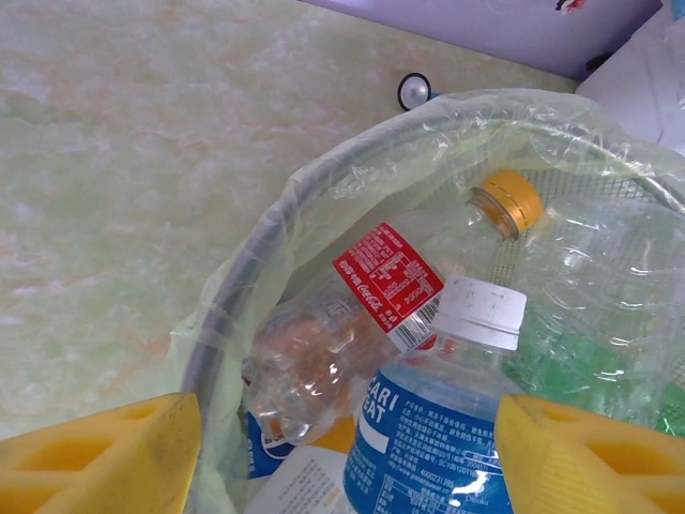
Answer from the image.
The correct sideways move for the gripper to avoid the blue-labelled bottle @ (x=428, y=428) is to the left.
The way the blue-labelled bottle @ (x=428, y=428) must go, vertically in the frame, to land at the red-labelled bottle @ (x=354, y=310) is up.
